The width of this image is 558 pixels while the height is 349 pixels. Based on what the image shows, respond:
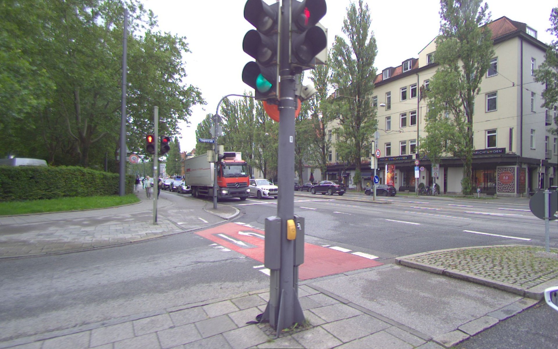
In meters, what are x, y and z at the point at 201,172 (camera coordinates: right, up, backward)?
(-6.70, 0.36, -24.15)

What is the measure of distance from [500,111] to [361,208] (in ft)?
99.4

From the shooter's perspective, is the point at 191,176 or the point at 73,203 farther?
the point at 191,176

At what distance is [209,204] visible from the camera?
16255 mm

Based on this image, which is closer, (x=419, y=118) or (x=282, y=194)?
(x=282, y=194)

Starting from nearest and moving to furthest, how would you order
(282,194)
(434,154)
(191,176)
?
(282,194), (191,176), (434,154)

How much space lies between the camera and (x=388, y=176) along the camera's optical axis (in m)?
40.6

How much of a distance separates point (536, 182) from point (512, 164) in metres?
3.58

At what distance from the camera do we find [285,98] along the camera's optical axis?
2780 millimetres

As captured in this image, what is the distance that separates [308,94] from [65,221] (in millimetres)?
9749

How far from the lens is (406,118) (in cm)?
4504

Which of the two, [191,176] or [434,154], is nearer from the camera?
[191,176]

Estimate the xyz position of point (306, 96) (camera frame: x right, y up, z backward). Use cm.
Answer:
(25, 77, -285)

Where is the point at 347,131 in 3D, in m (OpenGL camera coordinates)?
(10.84, 7.00, -46.72)

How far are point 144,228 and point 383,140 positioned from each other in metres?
46.4

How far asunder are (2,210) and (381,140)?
4824 cm

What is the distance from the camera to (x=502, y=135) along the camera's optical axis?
110ft

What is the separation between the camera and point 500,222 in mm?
10177

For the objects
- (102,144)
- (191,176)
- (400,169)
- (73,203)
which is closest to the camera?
(73,203)

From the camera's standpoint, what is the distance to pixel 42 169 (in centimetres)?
1516

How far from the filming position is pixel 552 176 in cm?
4072

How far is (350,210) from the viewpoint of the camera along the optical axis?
44.9 feet

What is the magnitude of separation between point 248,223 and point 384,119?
4476 cm
